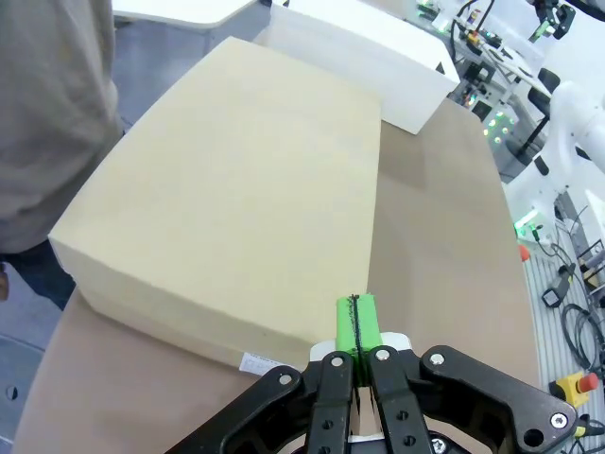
**Question:** Can you tell me which is farther away, the box at (247, 189) or point (443, 380)? Answer in a sentence.
**Answer:** Given the box at (247, 189) and point (443, 380), the farther one from the lens is the box at (247, 189).

**Question:** Can you tell me which is farther away, point (510, 421) or point (472, 58)? Answer in a sentence.
**Answer:** Given point (510, 421) and point (472, 58), the farther one from the lens is point (472, 58).

**Question:** Can you tell me which is farther away, point (498, 69) or point (254, 237)? Answer in a sentence.
**Answer:** Given point (498, 69) and point (254, 237), the farther one from the lens is point (498, 69).

